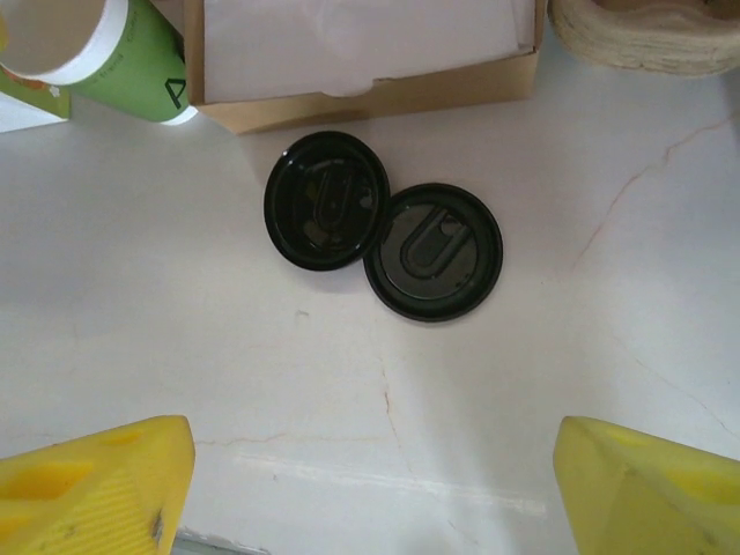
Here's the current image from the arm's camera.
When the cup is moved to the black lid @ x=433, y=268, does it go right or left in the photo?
right
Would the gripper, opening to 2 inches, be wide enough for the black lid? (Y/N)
N
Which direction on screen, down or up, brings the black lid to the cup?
up
